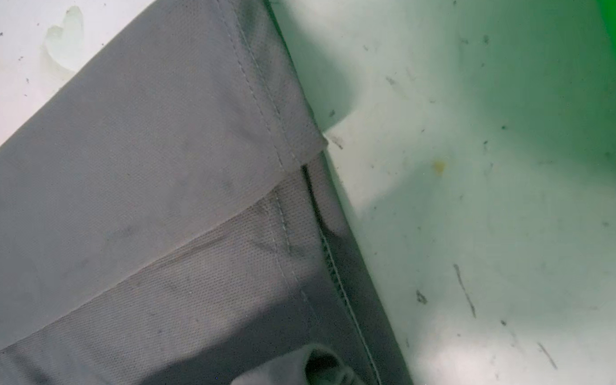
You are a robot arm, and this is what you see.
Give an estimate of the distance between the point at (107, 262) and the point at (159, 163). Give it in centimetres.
roughly 5.9 centimetres
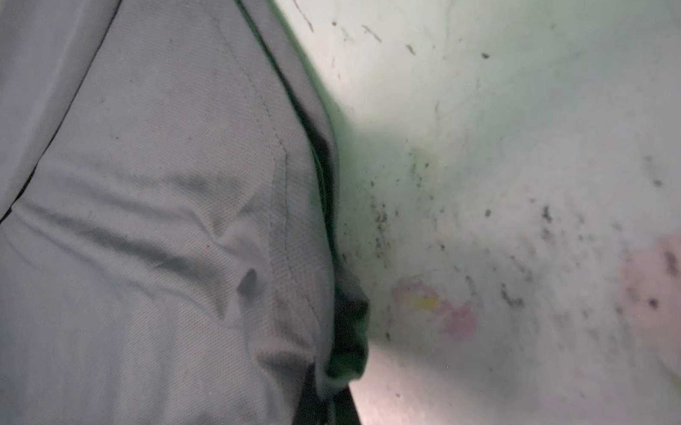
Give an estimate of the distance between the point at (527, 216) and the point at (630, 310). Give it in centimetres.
roughly 3.2 centimetres
